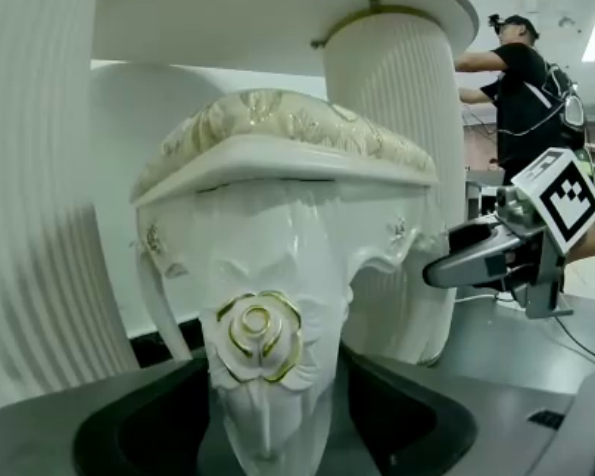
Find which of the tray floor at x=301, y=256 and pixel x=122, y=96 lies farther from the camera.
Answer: This photo doesn't show any tray floor.
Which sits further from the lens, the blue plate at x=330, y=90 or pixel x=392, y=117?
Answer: I can't tell, because I don't see any blue plate.
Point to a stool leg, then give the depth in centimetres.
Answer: x=264, y=376, 6.1 centimetres
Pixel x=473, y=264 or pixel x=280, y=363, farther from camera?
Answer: It would be pixel x=473, y=264.
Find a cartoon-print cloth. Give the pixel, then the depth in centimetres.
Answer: I don't see the cartoon-print cloth anywhere in the frame.
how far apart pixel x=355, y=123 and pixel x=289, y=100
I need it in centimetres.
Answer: The distance is about 3.8 centimetres.
